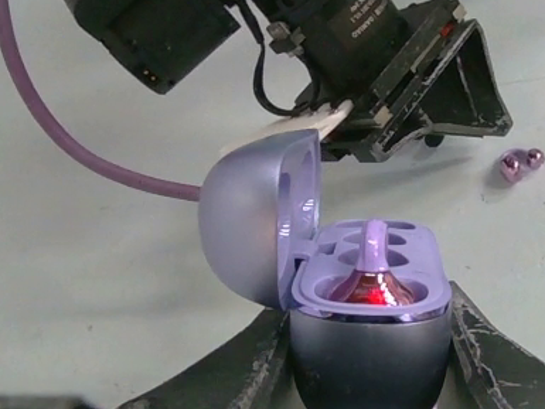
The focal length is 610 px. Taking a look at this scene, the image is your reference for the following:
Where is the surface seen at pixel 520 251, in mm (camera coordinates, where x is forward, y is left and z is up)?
(355, -152, -29)

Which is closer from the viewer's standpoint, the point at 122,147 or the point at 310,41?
the point at 310,41

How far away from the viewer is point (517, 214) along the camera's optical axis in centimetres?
36.6

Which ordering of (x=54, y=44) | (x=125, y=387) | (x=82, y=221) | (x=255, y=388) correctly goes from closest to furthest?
1. (x=255, y=388)
2. (x=125, y=387)
3. (x=82, y=221)
4. (x=54, y=44)

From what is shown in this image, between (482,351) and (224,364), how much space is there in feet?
0.13

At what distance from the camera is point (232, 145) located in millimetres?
502

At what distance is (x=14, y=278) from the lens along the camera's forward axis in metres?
0.57

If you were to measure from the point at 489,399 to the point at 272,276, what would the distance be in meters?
0.04

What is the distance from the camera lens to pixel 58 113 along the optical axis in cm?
63.9

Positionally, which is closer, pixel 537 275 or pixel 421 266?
pixel 421 266

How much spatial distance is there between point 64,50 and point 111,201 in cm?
22.0

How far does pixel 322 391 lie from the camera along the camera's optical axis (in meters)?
0.10

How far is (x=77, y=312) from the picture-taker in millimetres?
512

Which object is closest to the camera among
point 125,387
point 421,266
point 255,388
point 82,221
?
point 255,388

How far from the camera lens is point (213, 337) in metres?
0.44

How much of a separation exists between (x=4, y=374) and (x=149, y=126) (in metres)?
0.23

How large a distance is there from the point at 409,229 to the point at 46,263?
48.4 centimetres

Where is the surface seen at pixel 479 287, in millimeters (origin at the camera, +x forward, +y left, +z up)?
(358, -127, -51)

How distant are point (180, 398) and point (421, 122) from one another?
25.7cm

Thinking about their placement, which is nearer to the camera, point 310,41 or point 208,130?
point 310,41

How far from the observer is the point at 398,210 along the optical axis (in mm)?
410

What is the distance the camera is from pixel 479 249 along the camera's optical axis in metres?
0.37

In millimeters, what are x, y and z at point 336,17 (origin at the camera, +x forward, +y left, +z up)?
(292, -31, 89)
